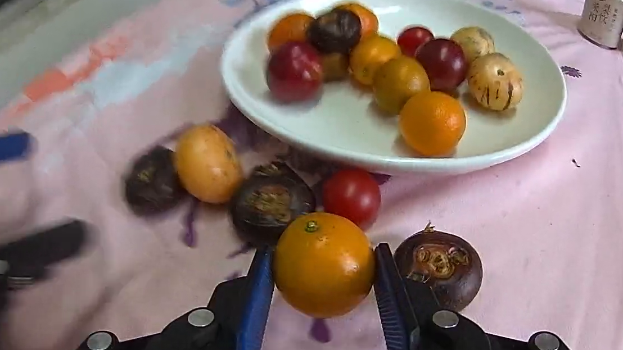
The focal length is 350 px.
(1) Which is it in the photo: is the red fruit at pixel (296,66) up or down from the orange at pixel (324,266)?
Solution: up
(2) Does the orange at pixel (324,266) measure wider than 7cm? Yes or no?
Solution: no
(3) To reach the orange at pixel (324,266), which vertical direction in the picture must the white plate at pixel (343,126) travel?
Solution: down
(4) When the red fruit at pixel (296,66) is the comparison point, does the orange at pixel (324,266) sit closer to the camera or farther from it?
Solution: closer
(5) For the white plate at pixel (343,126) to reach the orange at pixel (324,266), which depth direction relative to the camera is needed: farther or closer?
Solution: closer
